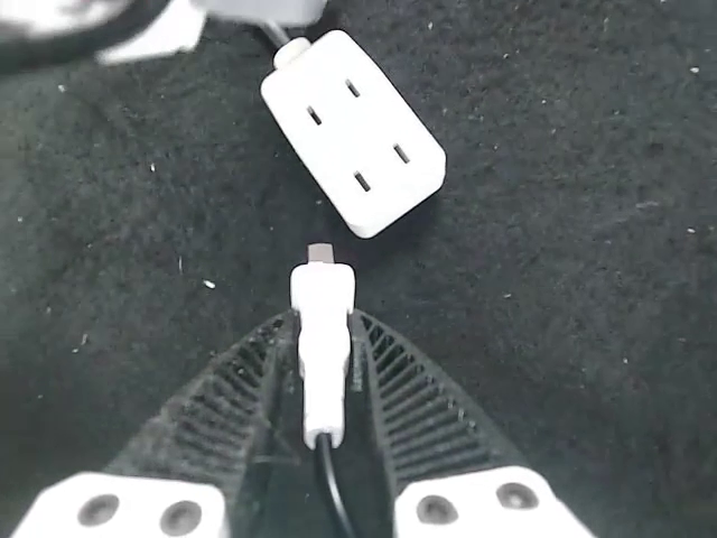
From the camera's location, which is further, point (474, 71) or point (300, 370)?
point (474, 71)

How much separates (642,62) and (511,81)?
0.122 ft

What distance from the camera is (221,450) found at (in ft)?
0.28

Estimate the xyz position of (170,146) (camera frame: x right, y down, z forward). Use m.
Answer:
(-0.053, -0.033, 0.148)

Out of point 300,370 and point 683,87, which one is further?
point 683,87

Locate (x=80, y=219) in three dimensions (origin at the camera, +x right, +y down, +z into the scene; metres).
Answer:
(-0.080, -0.012, 0.150)

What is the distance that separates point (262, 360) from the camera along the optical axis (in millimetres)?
109

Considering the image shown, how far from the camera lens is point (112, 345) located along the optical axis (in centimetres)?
15.0

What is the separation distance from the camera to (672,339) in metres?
0.14

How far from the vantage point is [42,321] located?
151 millimetres

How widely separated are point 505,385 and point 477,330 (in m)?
0.02

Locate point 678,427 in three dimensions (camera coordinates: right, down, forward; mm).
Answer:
(90, 46, 141)

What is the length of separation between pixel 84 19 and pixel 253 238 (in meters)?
0.08

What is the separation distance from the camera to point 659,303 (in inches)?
5.61

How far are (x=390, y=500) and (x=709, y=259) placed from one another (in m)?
0.12

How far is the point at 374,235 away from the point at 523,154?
48mm

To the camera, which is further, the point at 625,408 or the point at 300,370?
the point at 625,408

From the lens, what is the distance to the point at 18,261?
15.0cm

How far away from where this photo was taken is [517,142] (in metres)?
0.15

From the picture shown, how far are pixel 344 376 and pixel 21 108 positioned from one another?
12.4 centimetres

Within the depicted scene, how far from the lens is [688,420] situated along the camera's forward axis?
0.14 m
